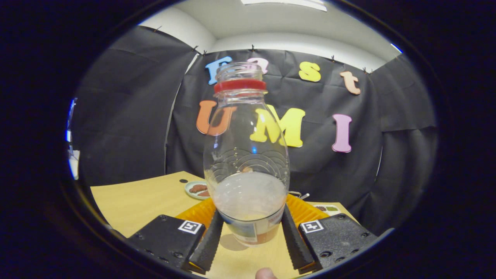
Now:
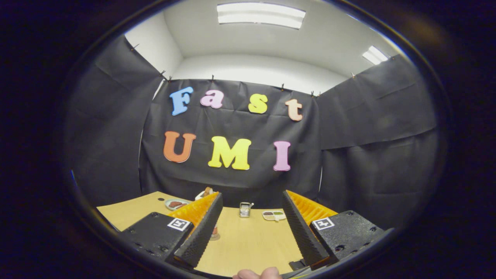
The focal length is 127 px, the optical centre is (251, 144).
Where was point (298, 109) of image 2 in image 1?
[355, 82]
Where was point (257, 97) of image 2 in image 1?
[307, 64]
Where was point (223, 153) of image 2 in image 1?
[269, 125]
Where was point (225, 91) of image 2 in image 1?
[269, 59]
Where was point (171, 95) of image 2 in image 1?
[207, 66]
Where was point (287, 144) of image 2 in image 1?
[348, 119]
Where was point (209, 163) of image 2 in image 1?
[251, 137]
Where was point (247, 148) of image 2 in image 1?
[300, 119]
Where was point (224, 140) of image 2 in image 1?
[271, 109]
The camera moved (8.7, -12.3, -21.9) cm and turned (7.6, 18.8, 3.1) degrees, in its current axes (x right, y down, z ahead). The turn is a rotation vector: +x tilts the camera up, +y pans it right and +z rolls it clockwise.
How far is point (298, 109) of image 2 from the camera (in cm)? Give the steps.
Match in image 1: (355, 82)
Lens distortion: too large to triangulate
Depth ≈ 124.3 cm
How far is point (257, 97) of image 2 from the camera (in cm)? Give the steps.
Match in image 1: (307, 64)
Lens distortion: too large to triangulate
Depth ≈ 125.2 cm
